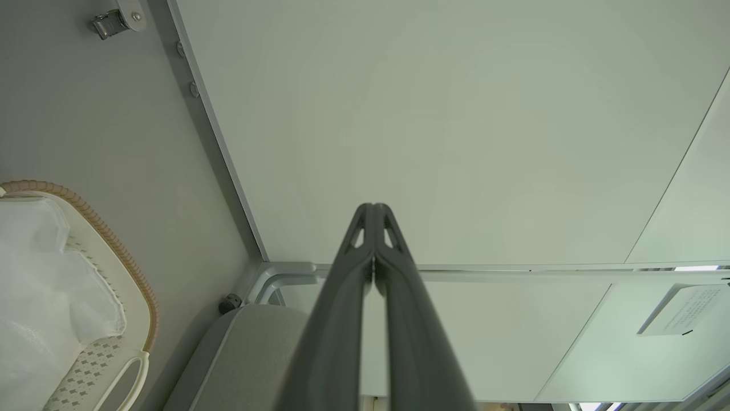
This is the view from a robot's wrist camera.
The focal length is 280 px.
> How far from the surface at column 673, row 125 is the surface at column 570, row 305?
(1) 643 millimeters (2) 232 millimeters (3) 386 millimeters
(1) 643 millimeters
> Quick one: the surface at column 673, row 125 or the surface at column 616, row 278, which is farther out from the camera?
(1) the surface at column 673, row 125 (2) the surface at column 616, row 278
(2) the surface at column 616, row 278
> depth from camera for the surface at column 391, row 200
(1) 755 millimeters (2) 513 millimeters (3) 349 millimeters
(1) 755 millimeters
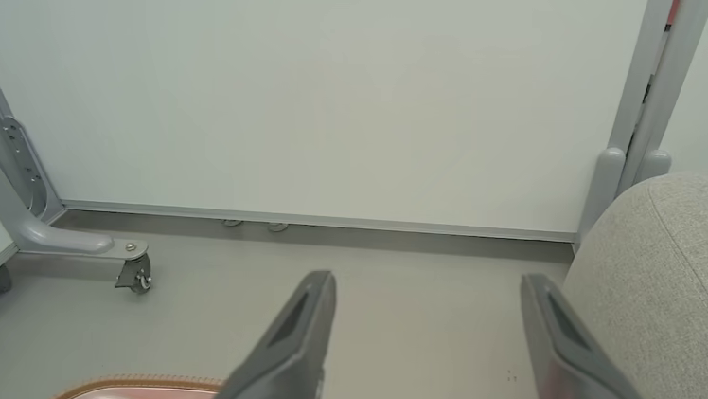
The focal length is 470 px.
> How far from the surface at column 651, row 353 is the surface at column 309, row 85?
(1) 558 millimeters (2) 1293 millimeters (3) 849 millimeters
(1) 558 millimeters
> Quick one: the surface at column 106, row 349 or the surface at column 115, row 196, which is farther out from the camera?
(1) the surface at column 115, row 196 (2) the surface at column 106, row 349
(1) the surface at column 115, row 196
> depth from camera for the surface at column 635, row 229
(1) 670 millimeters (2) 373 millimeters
(2) 373 millimeters
